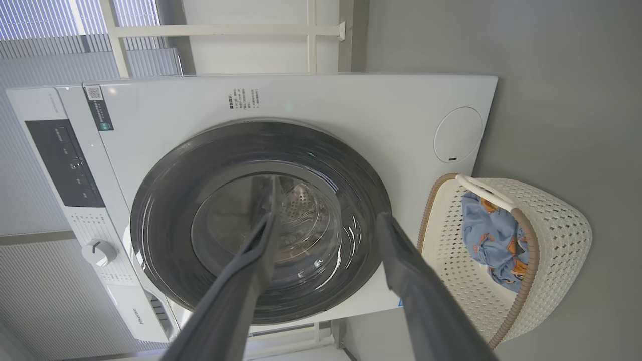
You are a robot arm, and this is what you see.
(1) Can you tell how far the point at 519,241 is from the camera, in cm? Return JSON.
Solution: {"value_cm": 34.5}
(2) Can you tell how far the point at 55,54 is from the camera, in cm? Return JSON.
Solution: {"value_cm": 106.5}
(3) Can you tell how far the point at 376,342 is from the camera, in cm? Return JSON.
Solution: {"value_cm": 114.0}
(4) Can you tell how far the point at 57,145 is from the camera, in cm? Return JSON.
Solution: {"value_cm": 35.8}
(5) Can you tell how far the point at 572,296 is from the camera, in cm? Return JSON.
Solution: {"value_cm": 35.0}
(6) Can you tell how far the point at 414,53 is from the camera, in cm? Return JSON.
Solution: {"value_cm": 70.5}
